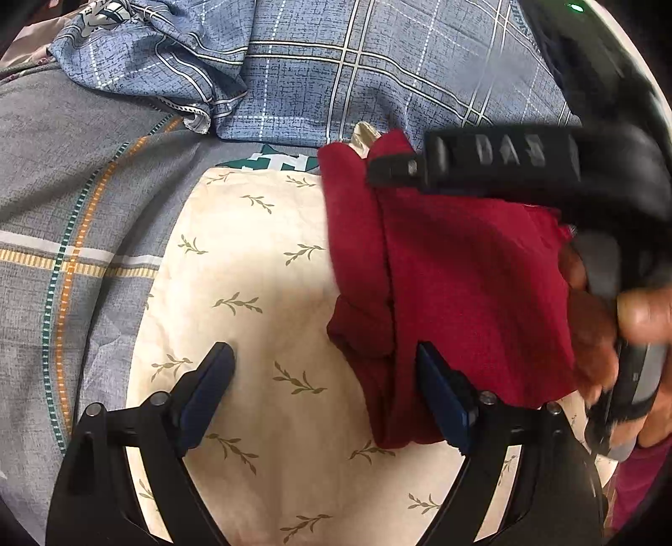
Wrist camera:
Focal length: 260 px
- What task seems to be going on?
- Someone seems to be handling or folding a red cloth with a hand-held gripper.
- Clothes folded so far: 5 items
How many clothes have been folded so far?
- So far, 5 items have been folded.
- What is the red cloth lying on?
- The red cloth is lying on a cream fabric with a leafy print.
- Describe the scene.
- A red cloth lies on a cream fabric with a small leafy print, with blue and grey patterned fabrics around it. Dark gripper jaws reach in from the bottom edge. On the right, a hand holds a black device.
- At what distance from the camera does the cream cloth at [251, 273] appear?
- 14.4 cm
